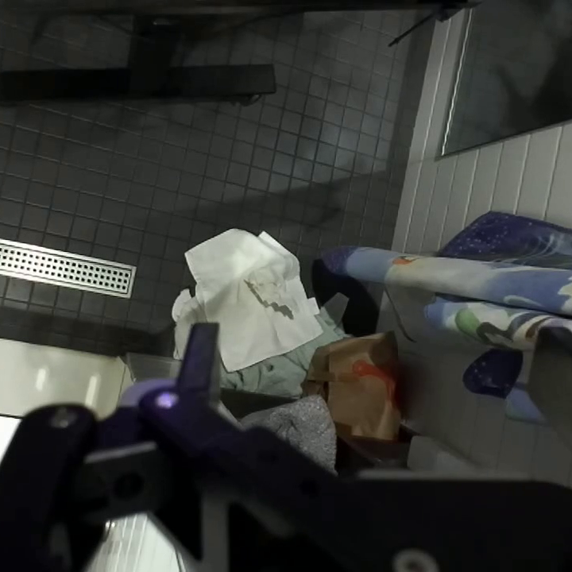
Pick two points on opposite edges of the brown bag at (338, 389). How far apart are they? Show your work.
Actual size ≈ 20.1 cm
Edges: (304, 391), (397, 387)
Apparent size = √((397 - 304)² + (391 - 387)²) = 93 px
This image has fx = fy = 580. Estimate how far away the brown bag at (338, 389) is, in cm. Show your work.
Depth = focal length · actual size / apparent size = 580 · 20.1 / 93 = 125.4 cm
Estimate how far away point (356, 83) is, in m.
1.399
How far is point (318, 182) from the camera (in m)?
1.380
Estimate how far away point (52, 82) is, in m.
1.159
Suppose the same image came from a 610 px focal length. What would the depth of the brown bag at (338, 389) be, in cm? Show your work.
Depth = focal length · actual size / apparent size = 610 · 20.1 / 93 = 131.8 cm
